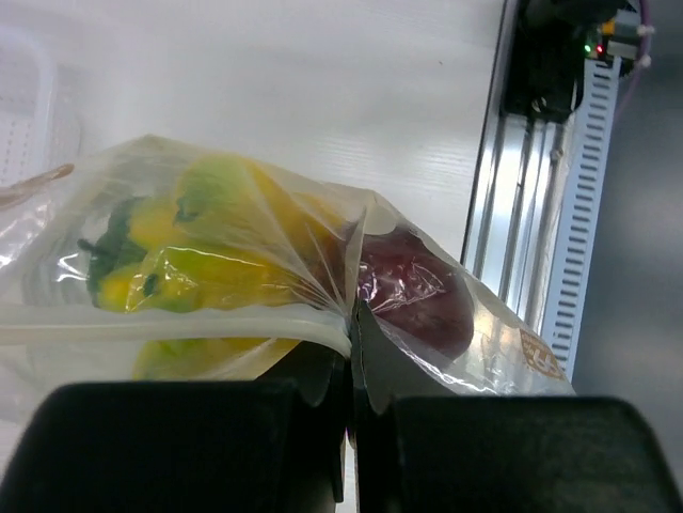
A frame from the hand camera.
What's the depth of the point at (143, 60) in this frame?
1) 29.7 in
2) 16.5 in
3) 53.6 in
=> 2)
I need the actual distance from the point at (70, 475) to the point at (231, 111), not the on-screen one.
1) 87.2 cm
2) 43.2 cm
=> 2)
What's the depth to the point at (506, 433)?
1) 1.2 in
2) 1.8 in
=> 1)
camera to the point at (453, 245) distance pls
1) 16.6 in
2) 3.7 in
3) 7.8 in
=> 1)
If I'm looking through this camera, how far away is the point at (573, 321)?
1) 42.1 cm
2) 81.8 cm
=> 1)
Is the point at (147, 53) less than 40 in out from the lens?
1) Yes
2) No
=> 1)
